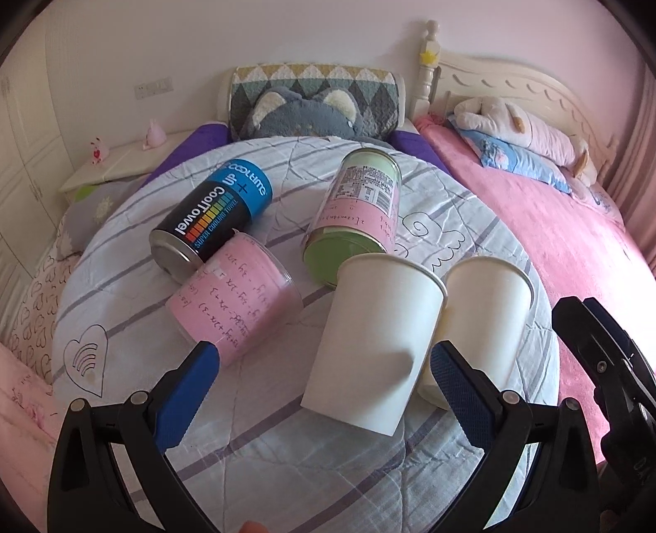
Input: What is the true 3D distance from the grey plush cushion near column 304, row 112 to the pink cup near column 237, row 303 (centimetres)? Format: JSON
Output: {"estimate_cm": 82.1}
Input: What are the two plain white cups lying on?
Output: The white cups are lying on a pale quilted cloth with stripes.
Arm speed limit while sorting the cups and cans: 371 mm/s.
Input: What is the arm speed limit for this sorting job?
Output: 371 mm/s
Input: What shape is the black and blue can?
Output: cylindrical
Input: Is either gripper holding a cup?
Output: no
